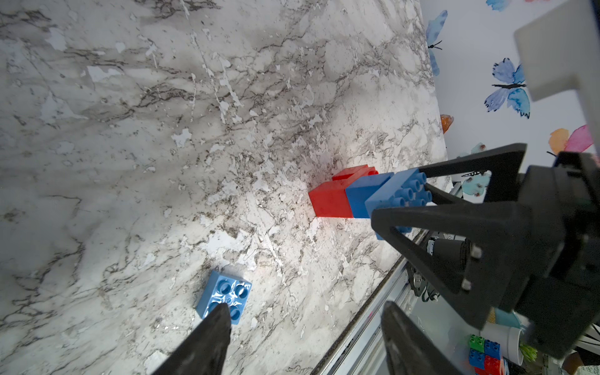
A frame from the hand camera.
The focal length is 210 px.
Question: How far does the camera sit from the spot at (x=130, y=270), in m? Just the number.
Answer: 0.151

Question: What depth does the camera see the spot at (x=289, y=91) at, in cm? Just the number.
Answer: 25.0

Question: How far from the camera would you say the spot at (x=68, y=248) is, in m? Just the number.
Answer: 0.133

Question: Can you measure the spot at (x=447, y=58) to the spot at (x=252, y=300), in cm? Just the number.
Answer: 76.1

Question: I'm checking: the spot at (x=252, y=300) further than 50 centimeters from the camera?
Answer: No.

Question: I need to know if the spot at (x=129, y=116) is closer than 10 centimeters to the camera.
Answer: No.

